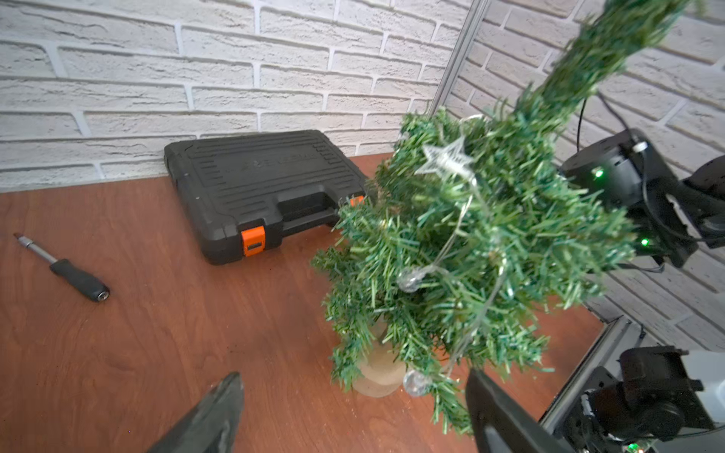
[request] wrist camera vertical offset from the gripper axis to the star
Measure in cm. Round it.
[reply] 5 up
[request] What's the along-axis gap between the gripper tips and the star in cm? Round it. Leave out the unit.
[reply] 9
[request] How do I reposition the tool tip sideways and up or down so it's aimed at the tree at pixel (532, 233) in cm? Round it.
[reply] 10 right / 2 up
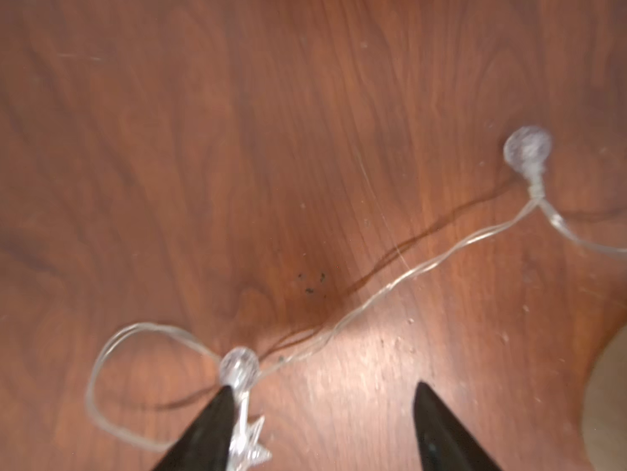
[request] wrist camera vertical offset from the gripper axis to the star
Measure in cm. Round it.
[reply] 6 down
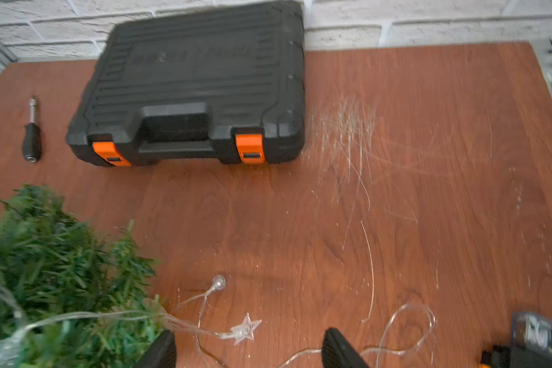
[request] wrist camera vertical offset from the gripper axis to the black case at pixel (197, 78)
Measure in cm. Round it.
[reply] 8 up
